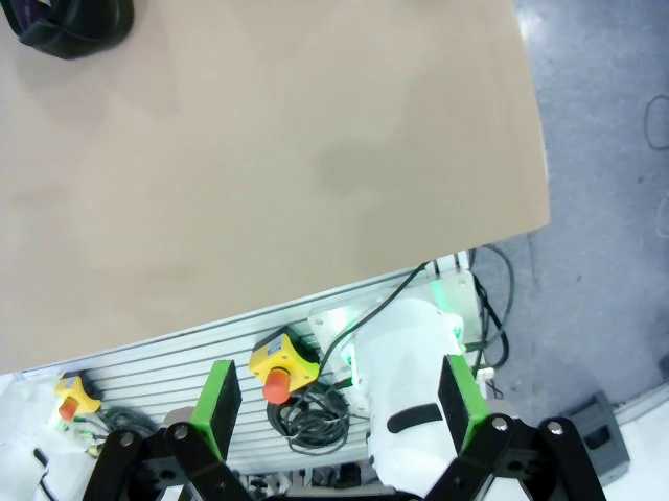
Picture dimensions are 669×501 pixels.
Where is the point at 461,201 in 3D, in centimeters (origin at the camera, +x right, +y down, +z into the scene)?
(11.1, -4.9, 31.9)

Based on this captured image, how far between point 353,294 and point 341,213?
21.9cm

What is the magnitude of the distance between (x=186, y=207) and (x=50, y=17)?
0.672 feet

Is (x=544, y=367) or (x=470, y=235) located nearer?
(x=470, y=235)

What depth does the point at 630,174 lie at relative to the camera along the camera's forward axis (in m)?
1.156

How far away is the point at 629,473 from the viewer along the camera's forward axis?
4.873 ft

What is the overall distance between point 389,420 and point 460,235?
20.4 centimetres

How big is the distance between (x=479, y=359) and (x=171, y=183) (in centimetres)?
46.0

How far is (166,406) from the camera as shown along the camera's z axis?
671mm

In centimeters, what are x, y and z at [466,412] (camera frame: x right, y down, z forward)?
(3.9, 4.6, 10.2)

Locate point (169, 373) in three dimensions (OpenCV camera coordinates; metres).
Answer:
(-0.297, 0.208, 0.621)

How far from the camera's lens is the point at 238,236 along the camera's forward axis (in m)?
0.337

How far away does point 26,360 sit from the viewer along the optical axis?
1.450 feet

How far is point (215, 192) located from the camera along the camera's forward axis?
0.315 m

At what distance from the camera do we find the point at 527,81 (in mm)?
264

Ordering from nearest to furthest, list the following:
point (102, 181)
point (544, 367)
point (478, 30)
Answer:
point (478, 30) < point (102, 181) < point (544, 367)

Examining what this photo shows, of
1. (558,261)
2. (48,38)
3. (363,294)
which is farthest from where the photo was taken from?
(558,261)

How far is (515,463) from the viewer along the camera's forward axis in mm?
89

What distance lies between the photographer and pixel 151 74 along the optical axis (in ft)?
0.860

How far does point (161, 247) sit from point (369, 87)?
24.0 cm

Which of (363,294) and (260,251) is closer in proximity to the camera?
(260,251)

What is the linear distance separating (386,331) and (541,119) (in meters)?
1.035

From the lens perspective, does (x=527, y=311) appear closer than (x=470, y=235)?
No
